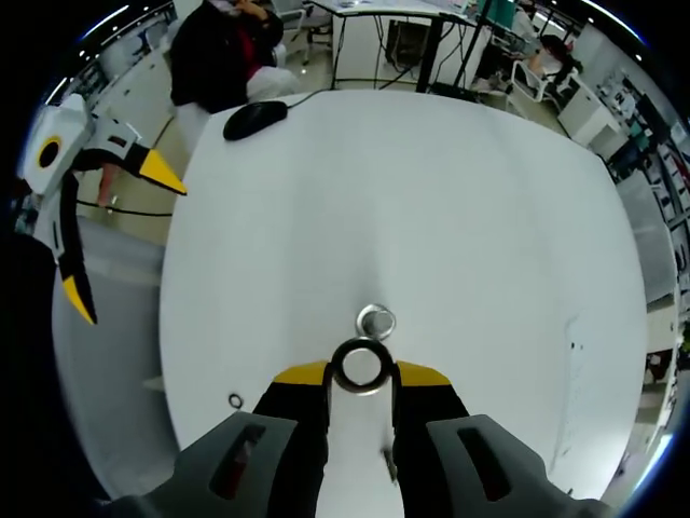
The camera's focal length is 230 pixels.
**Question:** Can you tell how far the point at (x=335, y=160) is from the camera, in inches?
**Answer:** 10.9 in

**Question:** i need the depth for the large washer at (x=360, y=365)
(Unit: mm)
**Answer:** 209 mm

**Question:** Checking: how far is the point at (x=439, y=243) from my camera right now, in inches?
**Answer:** 9.7 in

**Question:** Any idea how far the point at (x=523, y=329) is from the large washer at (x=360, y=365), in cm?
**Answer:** 20.5 cm

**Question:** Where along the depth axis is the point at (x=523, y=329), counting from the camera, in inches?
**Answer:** 8.6 in

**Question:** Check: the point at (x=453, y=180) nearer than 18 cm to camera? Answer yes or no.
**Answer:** no

